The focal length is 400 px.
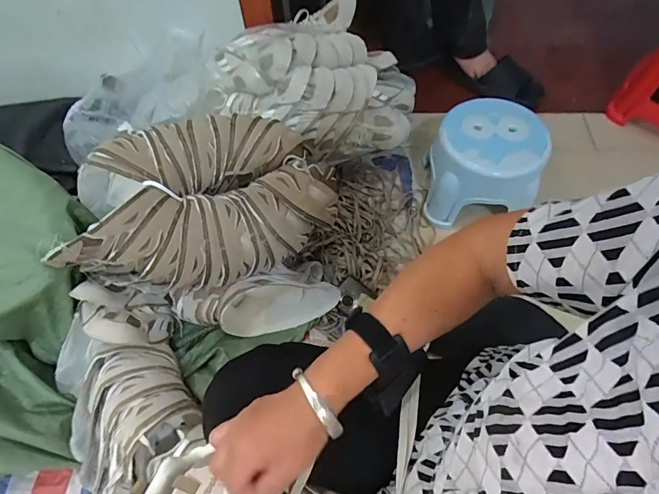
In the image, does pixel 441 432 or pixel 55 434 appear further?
pixel 55 434

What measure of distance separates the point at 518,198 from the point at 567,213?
0.681m

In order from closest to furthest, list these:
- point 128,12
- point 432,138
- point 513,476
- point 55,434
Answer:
point 513,476, point 55,434, point 128,12, point 432,138

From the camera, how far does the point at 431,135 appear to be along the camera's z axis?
124.6 cm

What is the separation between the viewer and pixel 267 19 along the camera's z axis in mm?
974

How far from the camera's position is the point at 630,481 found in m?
0.180

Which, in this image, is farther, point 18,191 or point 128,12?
point 128,12

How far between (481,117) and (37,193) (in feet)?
3.038

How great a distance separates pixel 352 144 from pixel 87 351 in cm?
71.7

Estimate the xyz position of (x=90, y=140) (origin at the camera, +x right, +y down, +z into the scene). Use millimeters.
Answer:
(-532, -236, 896)

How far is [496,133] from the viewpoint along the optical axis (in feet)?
2.936

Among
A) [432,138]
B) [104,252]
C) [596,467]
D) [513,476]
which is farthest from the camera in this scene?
[432,138]

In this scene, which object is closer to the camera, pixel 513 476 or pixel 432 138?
pixel 513 476

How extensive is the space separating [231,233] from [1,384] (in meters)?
0.496

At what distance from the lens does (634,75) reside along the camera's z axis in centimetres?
113.2

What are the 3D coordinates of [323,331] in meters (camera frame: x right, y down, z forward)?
(-0.013, 0.182, 0.871)

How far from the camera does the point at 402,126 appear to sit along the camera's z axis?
1.001 meters

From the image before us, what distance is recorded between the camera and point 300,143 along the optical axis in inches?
29.23

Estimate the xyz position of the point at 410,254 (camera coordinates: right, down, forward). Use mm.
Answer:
(189, 17, 944)

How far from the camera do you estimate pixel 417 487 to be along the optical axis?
14.11 inches

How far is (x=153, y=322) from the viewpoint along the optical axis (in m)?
0.780

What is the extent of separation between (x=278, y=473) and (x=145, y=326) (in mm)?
525

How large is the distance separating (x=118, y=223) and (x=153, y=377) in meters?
0.279
